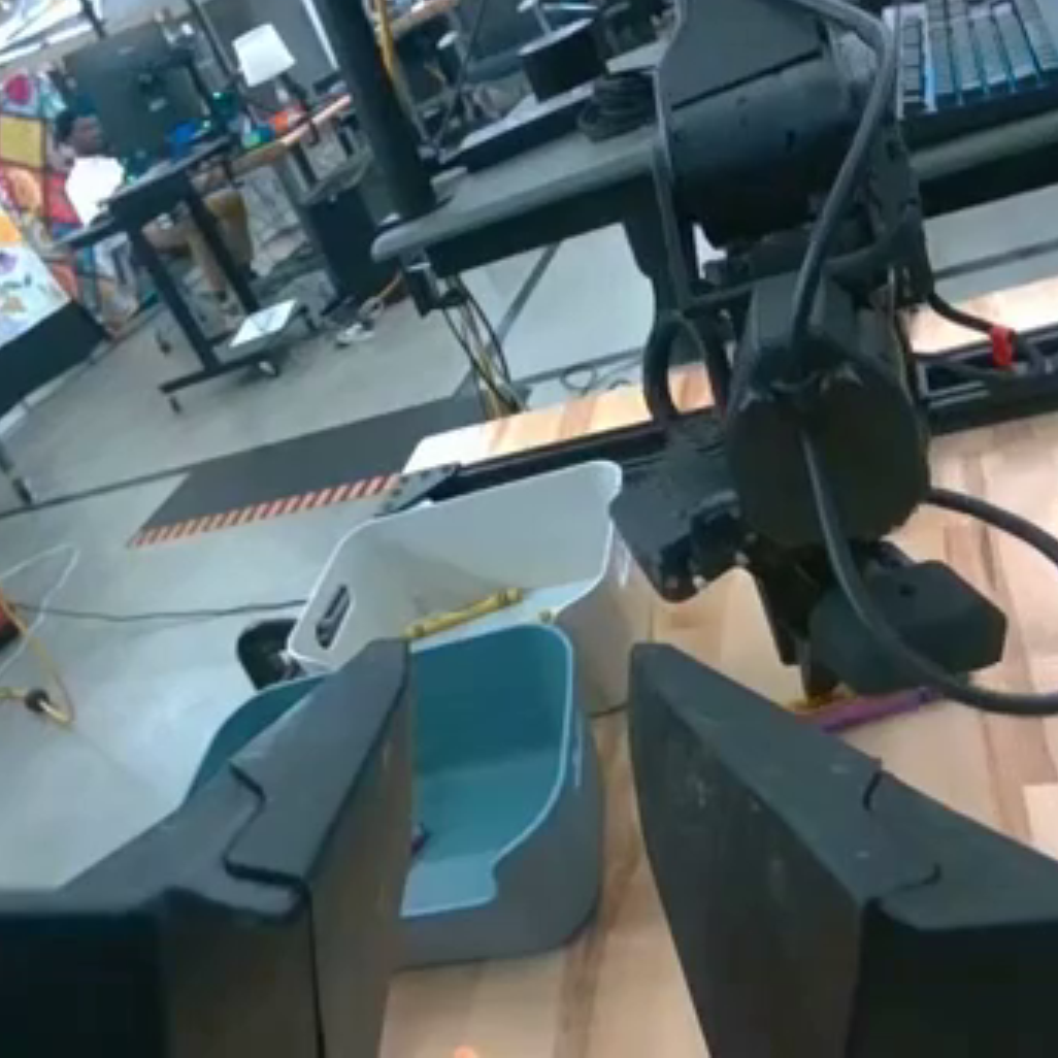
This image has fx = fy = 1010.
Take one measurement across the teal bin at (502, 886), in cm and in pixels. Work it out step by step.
Actual span ~ 15.0 cm
Edges: (502, 632), (502, 954)
Span in pixels = 954 - 632 = 322 px
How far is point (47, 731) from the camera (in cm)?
265.4
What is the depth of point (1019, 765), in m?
0.406
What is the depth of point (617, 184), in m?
0.946
